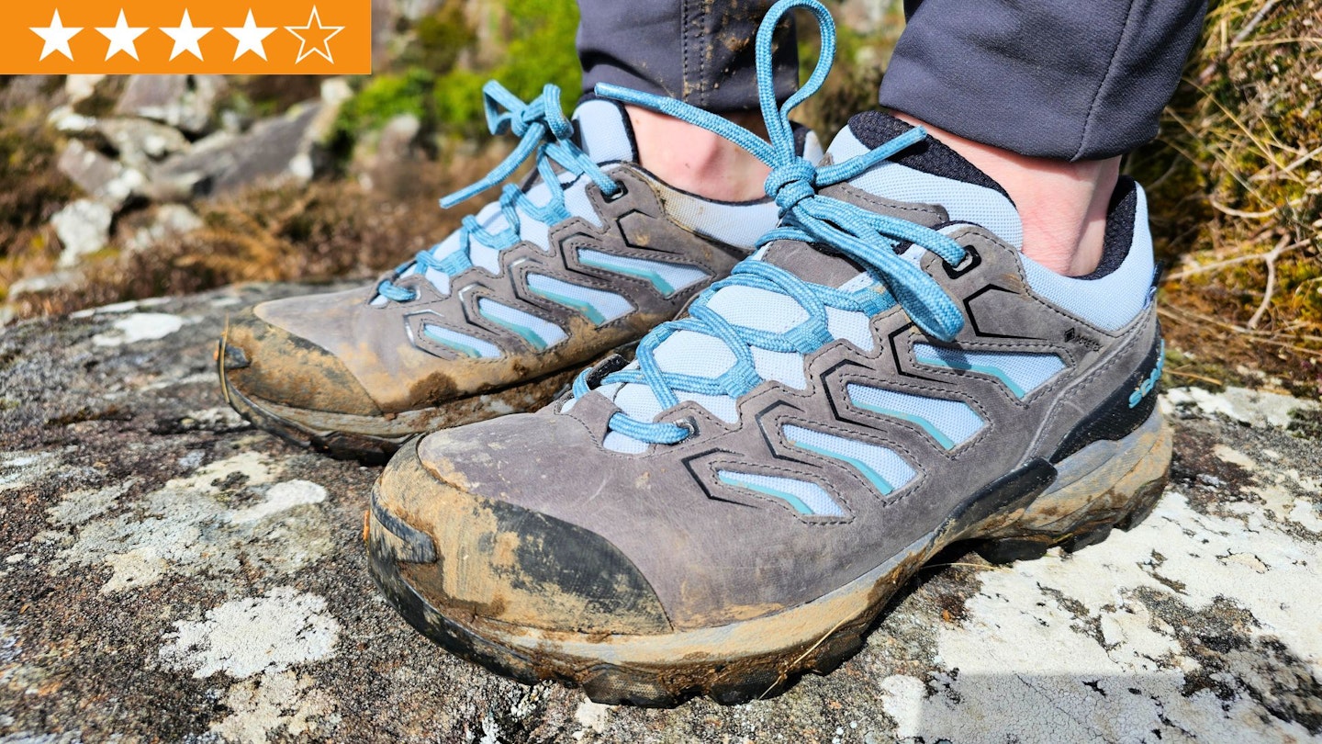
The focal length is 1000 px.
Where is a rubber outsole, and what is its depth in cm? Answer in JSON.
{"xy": [856, 605], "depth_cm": 26.8}
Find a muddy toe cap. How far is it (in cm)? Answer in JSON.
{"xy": [502, 558], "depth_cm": 25.0}
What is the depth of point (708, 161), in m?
0.362
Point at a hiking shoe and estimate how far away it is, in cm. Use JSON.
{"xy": [492, 296], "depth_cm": 36.0}
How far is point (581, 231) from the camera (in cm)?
36.0
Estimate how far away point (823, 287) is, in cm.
27.3
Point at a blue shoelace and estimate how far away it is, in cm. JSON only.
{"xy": [533, 141], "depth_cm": 37.9}
